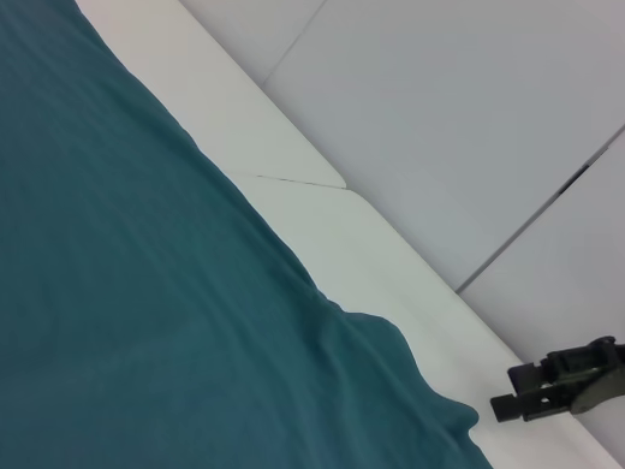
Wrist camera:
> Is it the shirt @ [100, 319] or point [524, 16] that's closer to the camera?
shirt @ [100, 319]
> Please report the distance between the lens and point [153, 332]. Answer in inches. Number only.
15.6
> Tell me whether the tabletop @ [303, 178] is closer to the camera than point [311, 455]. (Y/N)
N
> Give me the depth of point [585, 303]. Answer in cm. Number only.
79.7
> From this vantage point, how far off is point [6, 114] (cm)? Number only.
47.0
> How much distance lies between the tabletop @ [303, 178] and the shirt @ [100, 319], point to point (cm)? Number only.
45.2
